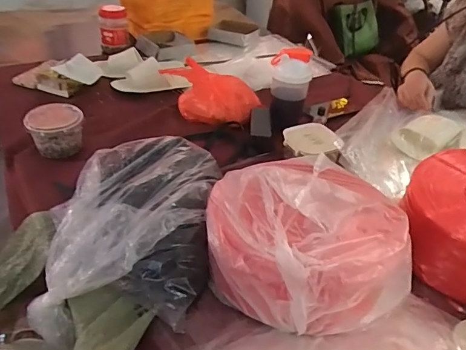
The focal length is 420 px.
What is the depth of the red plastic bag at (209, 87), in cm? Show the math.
Endpoints: (160, 71), (252, 110)
Actual size: about 25.4 cm
Size in pixels = sqrt((252 - 160)^2 + (110 - 71)^2) = 100 px
Distance from the camera = focal length * actual size / size in pixels = 420 * 25.4 / 100 = 106.7 cm
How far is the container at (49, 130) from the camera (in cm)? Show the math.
Endpoints: (22, 120), (84, 119)
Actual size: about 13.3 cm
Size in pixels = sqrt((84 - 22)^2 + (120 - 119)^2) = 62 px
Distance from the camera = focal length * actual size / size in pixels = 420 * 13.3 / 62 = 90.1 cm
